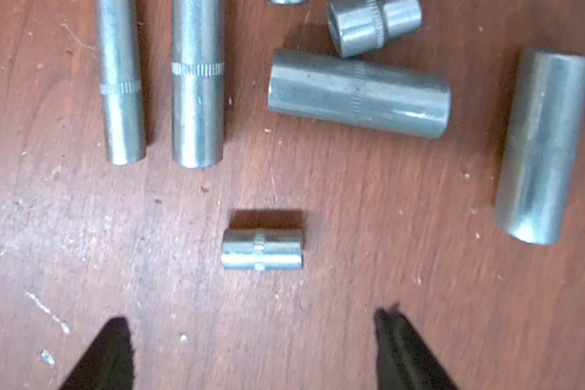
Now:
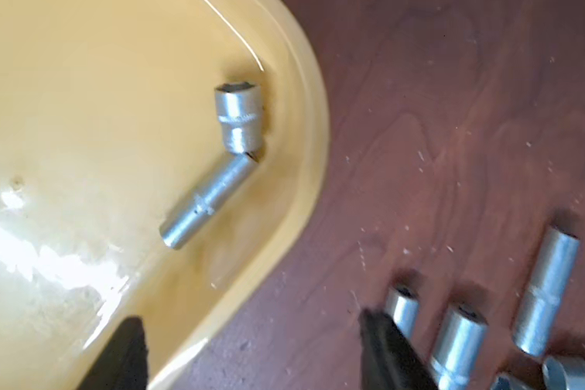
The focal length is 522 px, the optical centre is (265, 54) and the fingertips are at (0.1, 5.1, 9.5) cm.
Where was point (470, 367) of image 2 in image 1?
[214, 49]
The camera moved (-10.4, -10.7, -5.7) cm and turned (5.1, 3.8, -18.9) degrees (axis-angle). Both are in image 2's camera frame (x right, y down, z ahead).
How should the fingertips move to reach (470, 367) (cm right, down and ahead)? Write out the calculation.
Match in image 1: (214, 49)
Lens distortion: small
Corrected for the turn = (214, 49) rotated by (-5.1, -3.8, 18.9) degrees = (176, 73)
Disparity in x = 176 − 470 = -294 px
Pixels from centre = 176 − 265 = -89 px
Depth = (focal length × move right − pixels from centre × move ahead) ÷ disparity = (522 × (-10.4) − (-89) × (-5.7)) ÷ (-294) = (-5428.8 − 507.3) ÷ (-294) = -5936.1 ÷ (-294) = 20.2 cm
Right of the camera ≈ 8.0 cm
Down from the camera ≈ 11.4 cm
From the fingertips = (right, down, depth) − fingertips = (8.0, 11.4, 20.2) − (0.1, 5.1, 9.5) = (7.9, 6.3, 10.7) cm
Would the fingertips close on that exact spot? no
